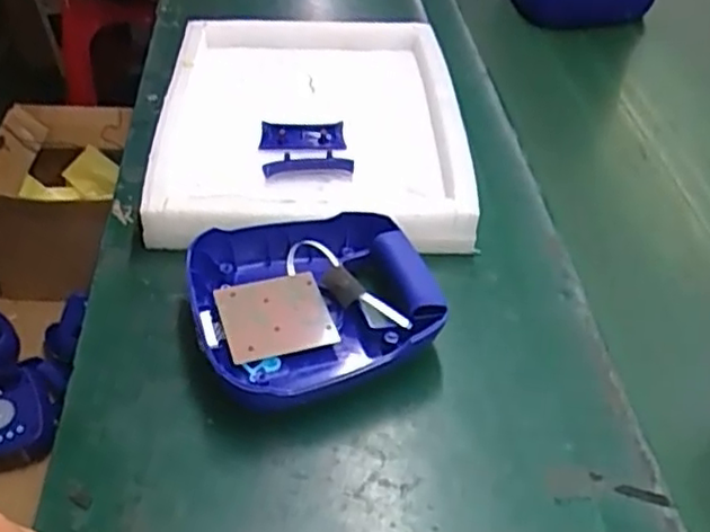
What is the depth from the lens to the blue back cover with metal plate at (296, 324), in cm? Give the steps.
Edges: (190, 307), (447, 307)
Real size parallel to the image plane: about 19.4 cm
Size in the image = 447 - 190 = 257 px
Focal length: about 750 px
Depth = focal length * real size / size in the image = 750 * 19.4 / 257 = 56.6 cm
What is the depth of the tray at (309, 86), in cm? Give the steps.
Edges: (145, 167), (474, 167)
Real size parallel to the image plane: about 32.8 cm
Size in the image = 474 - 145 = 329 px
Depth = focal length * real size / size in the image = 750 * 32.8 / 329 = 74.8 cm
